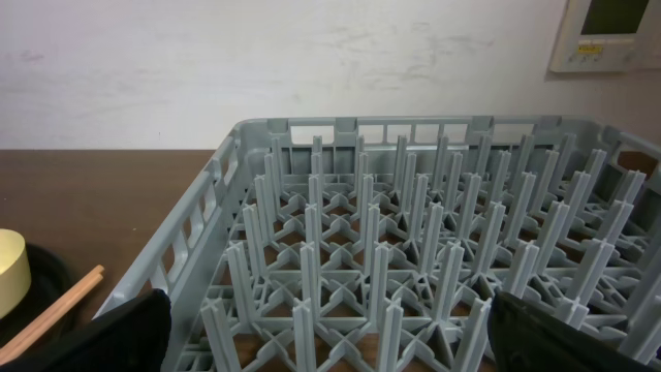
Query: What's nearer the camera in this picture, the surface at [181, 93] or the surface at [137, 212]?
Result: the surface at [137, 212]
Query: Looking at this photo, what's the depth of the surface at [344, 286]? Roughly is fine.
Result: 305 mm
Query: Which is closer: the surface at [422, 63], the surface at [332, 265]?
Result: the surface at [332, 265]
Query: what is distance of the surface at [618, 90] to the camera
Roughly is fine.
Result: 568 mm
Query: Is the camera more than 350 mm away from the surface at [68, 48]? Answer yes or no.
Result: yes
Query: dist the surface at [618, 90] to the surface at [344, 286]? Roughly is fine.
Result: 606 mm
Query: How far apart, point to point, are the surface at [181, 93] and the surface at [332, 265]? Roughly is fine.
Result: 445 mm
